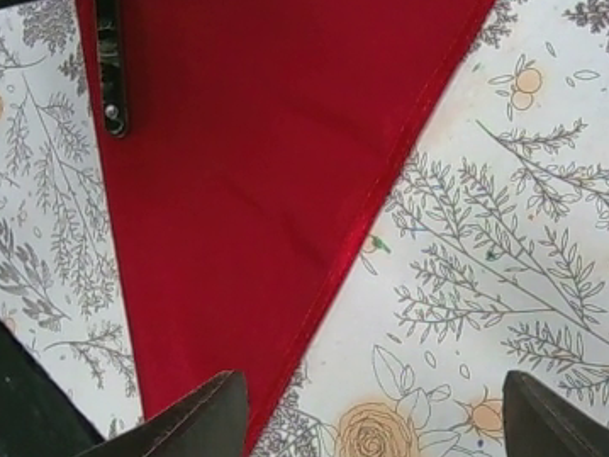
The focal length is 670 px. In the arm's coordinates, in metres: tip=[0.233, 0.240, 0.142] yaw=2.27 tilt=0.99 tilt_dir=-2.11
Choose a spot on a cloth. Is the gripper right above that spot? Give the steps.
Cloth: at (301, 22)
Spot straight below the gripper: (522, 360)
Error right in the picture ~ -0.100 m
Error up in the picture ~ 0.152 m
Picture right, in the arm's axes = (cos(yaw), sin(yaw)) = (cos(2.27), sin(2.27)) = (-0.644, 0.765)
Picture up, in the arm's axes = (-sin(yaw), cos(yaw)) = (-0.765, -0.644)
Move = error right * picture right + error up * picture up = -0.100 * (-0.644, 0.765) + 0.152 * (-0.765, -0.644) = (-0.052, -0.174) m
New position = tip + move = (0.233, 0.240) + (-0.052, -0.174) = (0.181, 0.066) m
Distance to move = sqrt((-0.052)**2 + (-0.174)**2) = 0.182 m
Lined up (within 0.02 m)? 0.182 >= 0.02, so no
